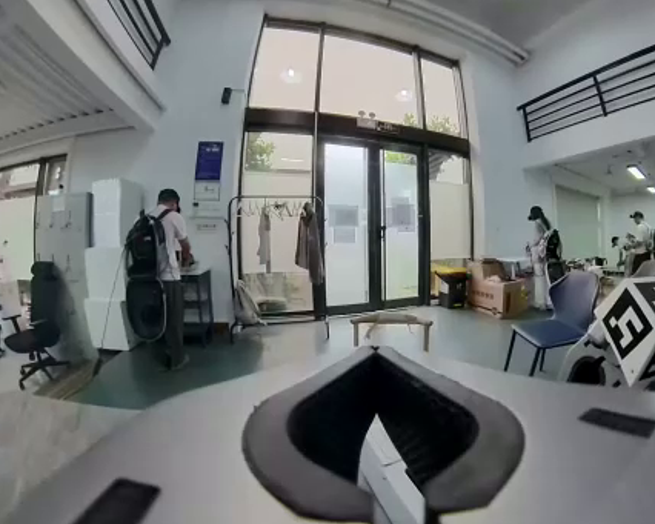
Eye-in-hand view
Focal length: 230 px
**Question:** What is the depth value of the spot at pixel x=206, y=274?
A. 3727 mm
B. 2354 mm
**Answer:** B

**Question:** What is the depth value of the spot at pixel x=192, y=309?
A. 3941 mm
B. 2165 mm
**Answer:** B

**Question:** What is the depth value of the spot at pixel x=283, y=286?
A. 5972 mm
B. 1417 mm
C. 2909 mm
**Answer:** C

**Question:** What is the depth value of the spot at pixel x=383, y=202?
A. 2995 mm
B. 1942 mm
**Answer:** A

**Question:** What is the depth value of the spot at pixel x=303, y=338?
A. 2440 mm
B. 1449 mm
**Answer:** A

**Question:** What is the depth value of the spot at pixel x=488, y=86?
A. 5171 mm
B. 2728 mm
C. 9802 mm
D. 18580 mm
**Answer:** B

